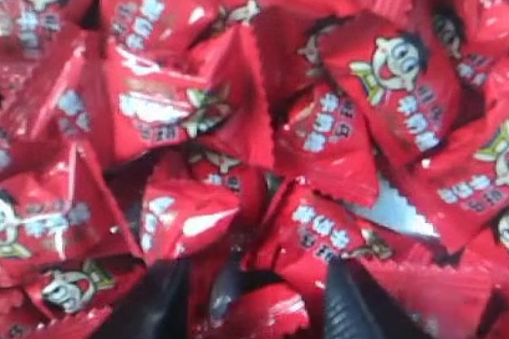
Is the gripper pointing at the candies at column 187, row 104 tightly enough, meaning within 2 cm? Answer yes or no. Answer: No
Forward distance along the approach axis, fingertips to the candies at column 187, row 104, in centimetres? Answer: Still 1.6 cm.
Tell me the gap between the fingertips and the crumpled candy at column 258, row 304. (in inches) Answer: Around 0.4 in, I'd say.
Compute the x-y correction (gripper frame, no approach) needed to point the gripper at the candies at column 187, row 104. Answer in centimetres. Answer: Shift 1.4 cm left and 3.6 cm up.
